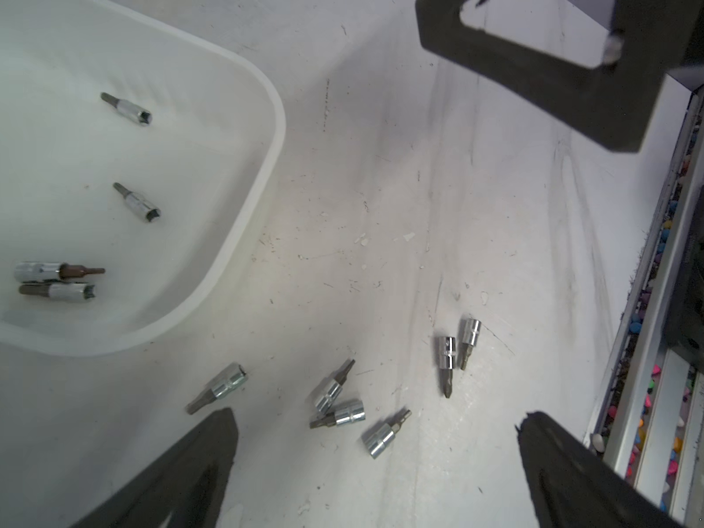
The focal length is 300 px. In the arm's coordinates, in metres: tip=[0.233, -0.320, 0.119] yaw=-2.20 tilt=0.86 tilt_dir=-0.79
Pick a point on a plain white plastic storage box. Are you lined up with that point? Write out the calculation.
Plain white plastic storage box: pixel (53, 145)
Spot straight below the gripper: (353, 408)
Offset right in the image ≈ -0.206 m
Offset up in the image ≈ 0.151 m
Image right, in the arm's axes = (cos(yaw), sin(yaw)) = (cos(-2.20), sin(-2.20)) = (-0.589, -0.808)
Image up, in the arm's axes = (-sin(yaw), cos(yaw)) = (0.808, -0.589)
Move = offset right × image right + offset up × image up = -0.206 × (-0.589, -0.808) + 0.151 × (0.808, -0.589) = (0.243, 0.078) m
Goal = tip + move = (0.233, -0.320) + (0.243, 0.078) = (0.476, -0.242) m
Distance to move = √(0.243² + 0.078²) = 0.255 m
Lined up (within 0.02 m)? 0.255 ≥ 0.02, so no
